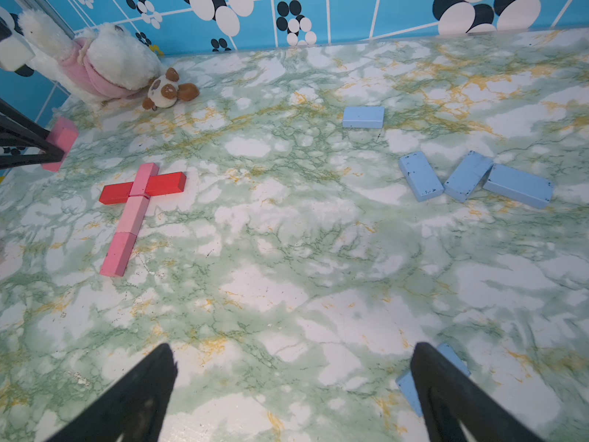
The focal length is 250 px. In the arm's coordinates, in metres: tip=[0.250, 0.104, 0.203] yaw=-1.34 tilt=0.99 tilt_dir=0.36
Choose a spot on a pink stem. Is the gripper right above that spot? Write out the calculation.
Pink stem: at (129, 220)
Spot straight below the gripper: (320, 362)
Error right in the image ~ -0.285 m
Error up in the image ~ 0.178 m
Image right, in the arm's axes = (cos(yaw), sin(yaw)) = (cos(-1.34), sin(-1.34)) = (0.229, -0.973)
Image up, in the arm's axes = (-sin(yaw), cos(yaw)) = (0.973, 0.229)
Move = error right * image right + error up * image up = -0.285 * (0.229, -0.973) + 0.178 * (0.973, 0.229) = (0.108, 0.318) m
New position = tip + move = (0.250, 0.104) + (0.108, 0.318) = (0.358, 0.422) m
Length of the move = sqrt(0.108**2 + 0.318**2) = 0.336 m
Lined up (within 0.02 m)? 0.336 >= 0.02, so no
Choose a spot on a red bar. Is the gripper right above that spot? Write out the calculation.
Red bar: at (164, 182)
Spot straight below the gripper: (320, 362)
Error right in the image ~ -0.238 m
Error up in the image ~ 0.237 m
Image right, in the arm's axes = (cos(yaw), sin(yaw)) = (cos(-1.34), sin(-1.34)) = (0.229, -0.973)
Image up, in the arm's axes = (-sin(yaw), cos(yaw)) = (0.973, 0.229)
Move = error right * image right + error up * image up = -0.238 * (0.229, -0.973) + 0.237 * (0.973, 0.229) = (0.176, 0.286) m
New position = tip + move = (0.250, 0.104) + (0.176, 0.286) = (0.426, 0.390) m
Length of the move = sqrt(0.176**2 + 0.286**2) = 0.336 m
Lined up (within 0.02 m)? 0.336 >= 0.02, so no
